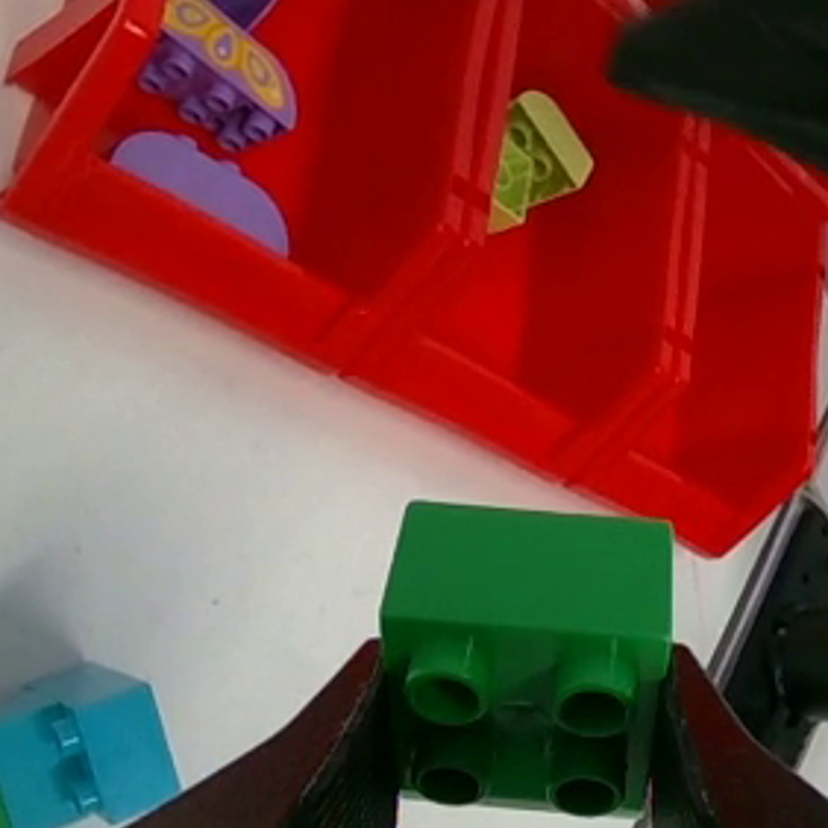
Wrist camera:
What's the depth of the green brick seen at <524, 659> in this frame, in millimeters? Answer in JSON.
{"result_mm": 124}

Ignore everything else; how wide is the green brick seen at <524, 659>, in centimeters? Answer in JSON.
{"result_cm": 3.1}

